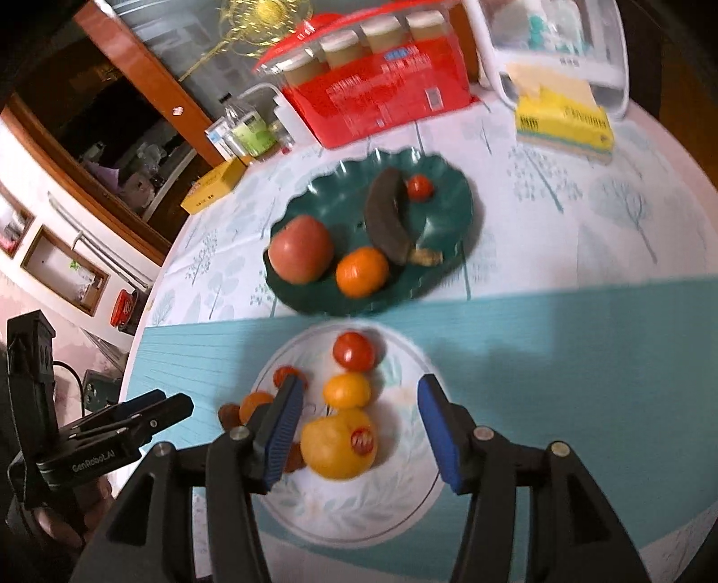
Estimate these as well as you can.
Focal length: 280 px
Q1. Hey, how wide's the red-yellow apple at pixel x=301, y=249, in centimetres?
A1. The red-yellow apple at pixel x=301, y=249: about 6.7 cm.

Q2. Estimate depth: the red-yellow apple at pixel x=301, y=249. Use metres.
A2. Around 0.249 m.

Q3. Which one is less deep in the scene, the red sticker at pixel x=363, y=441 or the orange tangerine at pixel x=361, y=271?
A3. The red sticker, it seems.

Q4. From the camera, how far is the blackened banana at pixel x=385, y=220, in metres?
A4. Close to 0.242 m.

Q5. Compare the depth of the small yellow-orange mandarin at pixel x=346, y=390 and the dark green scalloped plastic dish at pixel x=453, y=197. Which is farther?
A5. That's the dark green scalloped plastic dish.

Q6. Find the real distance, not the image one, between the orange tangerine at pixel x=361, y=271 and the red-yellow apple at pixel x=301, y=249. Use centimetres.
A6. Close to 6.8 cm.

